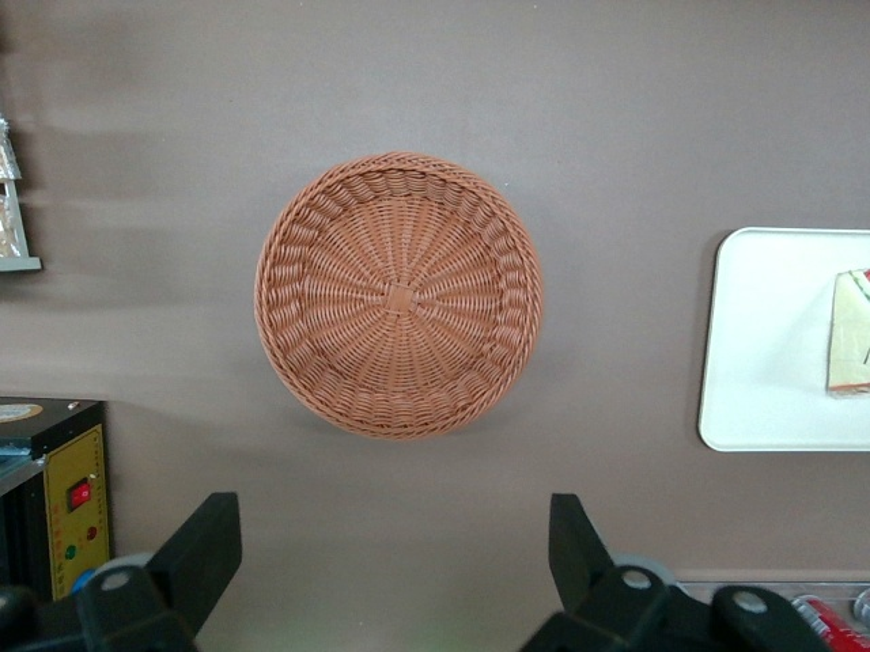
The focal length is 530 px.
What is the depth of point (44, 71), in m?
0.54
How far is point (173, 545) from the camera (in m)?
0.12
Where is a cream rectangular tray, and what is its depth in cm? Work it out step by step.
Location: (766, 401)
Edge pixels: (784, 228), (784, 450)
Size in pixels = 450 − 228 = 222 px
Real size ≈ 26.7 cm
Distance from the camera = focal length × real size / size in pixels = 530 × 26.7 / 222 = 63.7 cm
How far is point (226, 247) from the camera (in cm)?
57.5
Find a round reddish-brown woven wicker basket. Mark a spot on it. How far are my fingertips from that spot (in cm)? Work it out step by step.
Where the fingertips would meet: pixel (399, 501), depth ≈ 16.3 cm
Round reddish-brown woven wicker basket: pixel (397, 299), depth ≈ 57.7 cm
Ahead = object depth − fingertip depth = 57.7 − 16.3 = 41.4 cm
Right of the fingertips ≈ -3.3 cm
Down from the fingertips ≈ -8.9 cm
Total distance = √(ahead² + right² + down²) = √(41.4² + (-3.3)² + (-8.9)²) = 42.5 cm
